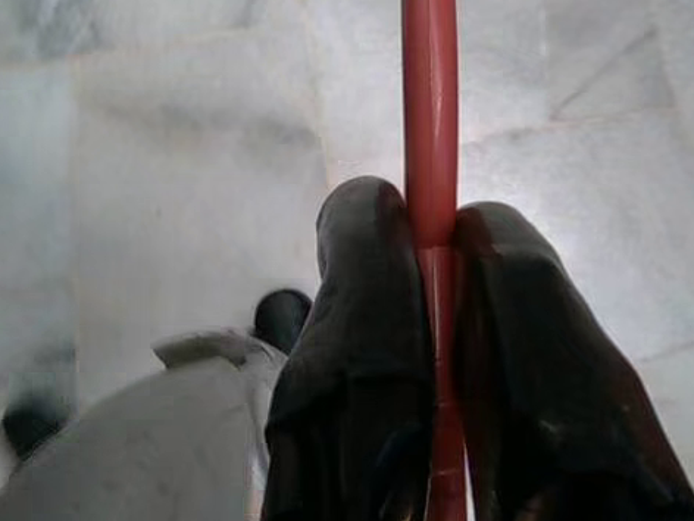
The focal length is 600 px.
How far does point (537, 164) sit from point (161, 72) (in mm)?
416

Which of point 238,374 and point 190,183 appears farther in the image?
point 190,183

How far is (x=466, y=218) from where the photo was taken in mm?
89

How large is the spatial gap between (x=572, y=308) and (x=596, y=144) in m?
0.636

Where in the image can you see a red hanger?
[430,77]

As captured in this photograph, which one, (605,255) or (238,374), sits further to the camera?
(605,255)

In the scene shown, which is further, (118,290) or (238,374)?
(118,290)

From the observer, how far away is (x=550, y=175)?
0.640 meters

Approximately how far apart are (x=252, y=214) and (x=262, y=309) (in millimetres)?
102

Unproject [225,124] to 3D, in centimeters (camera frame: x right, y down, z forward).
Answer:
(-12.8, -14.5, 63.4)

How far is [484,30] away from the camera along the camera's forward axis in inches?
24.98

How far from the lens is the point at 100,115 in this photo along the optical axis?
2.083 ft

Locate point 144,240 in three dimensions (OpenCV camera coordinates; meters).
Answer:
(-0.213, -0.021, 0.634)

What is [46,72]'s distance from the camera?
0.635 m

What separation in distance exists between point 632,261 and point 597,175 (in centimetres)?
10.1

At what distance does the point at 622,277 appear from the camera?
64.4cm

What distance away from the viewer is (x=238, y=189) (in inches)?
24.97

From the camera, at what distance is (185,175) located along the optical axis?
0.634 meters
